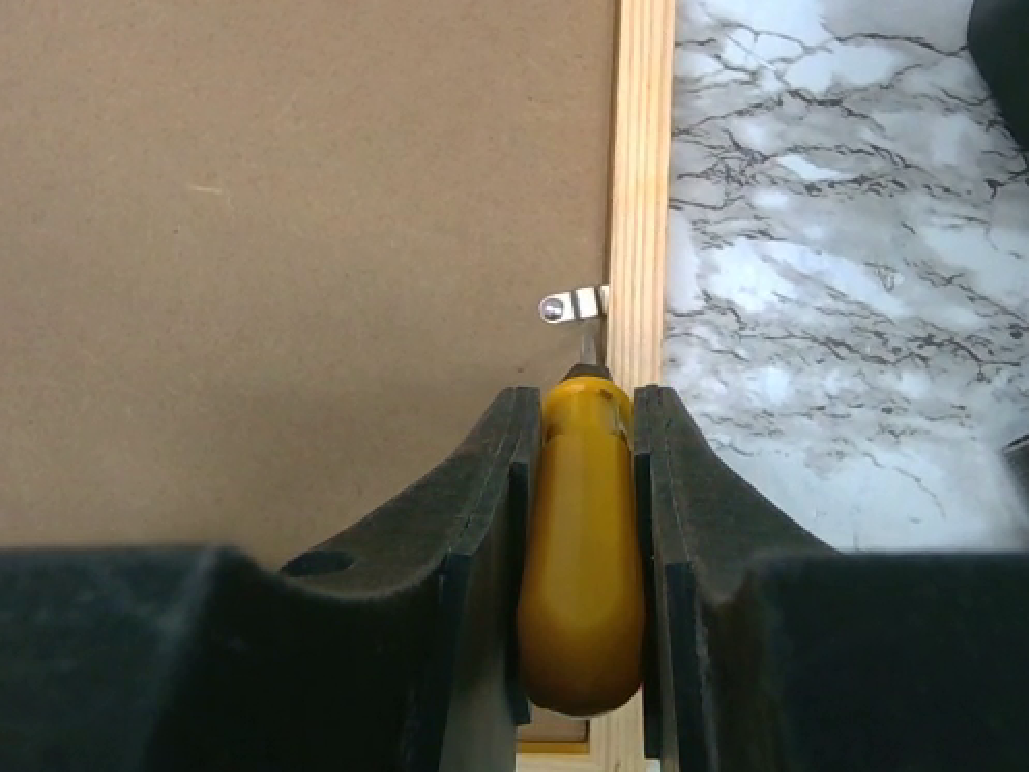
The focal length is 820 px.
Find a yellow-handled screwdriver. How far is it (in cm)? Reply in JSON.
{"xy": [580, 547], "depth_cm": 10.2}
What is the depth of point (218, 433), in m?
0.21
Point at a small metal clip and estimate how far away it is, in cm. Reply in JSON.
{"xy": [574, 303], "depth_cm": 21.7}
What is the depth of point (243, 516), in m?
0.21
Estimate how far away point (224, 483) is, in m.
0.21
